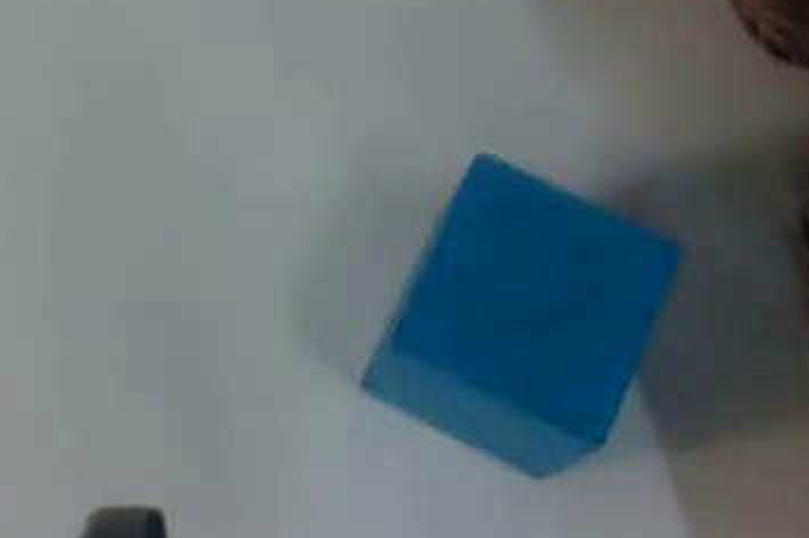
Side to side, the width of the blue cube is about 1.9 inches.
Seen from the camera, the blue cube lies at a depth of 11.6 inches.
